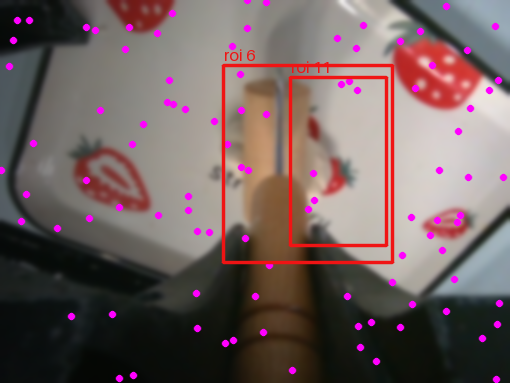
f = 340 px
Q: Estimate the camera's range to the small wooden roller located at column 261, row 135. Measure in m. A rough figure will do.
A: 0.20 m.
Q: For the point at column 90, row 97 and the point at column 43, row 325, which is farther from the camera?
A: The point at column 90, row 97.
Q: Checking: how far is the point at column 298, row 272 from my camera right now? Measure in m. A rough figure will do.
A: 0.11 m.
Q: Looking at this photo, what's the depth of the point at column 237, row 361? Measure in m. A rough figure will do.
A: 0.09 m.
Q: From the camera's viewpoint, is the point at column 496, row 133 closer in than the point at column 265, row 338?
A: No.
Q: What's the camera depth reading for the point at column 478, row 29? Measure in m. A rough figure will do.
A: 0.22 m.
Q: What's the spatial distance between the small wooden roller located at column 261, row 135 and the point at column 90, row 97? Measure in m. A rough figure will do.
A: 0.12 m.
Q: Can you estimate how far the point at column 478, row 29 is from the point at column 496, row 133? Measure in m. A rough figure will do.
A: 0.08 m.
